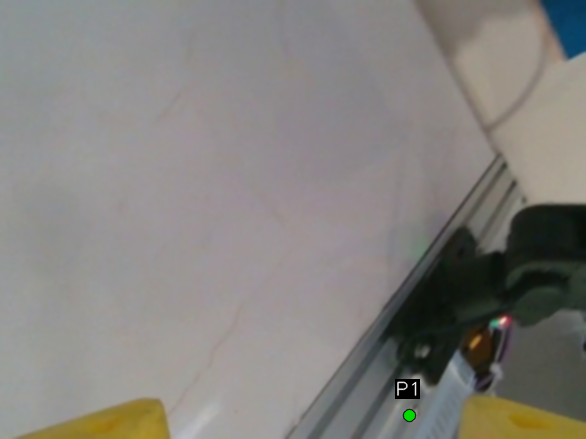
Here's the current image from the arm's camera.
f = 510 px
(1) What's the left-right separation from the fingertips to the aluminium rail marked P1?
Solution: right: 8.1 cm
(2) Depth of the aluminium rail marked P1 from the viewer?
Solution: 41.5 cm
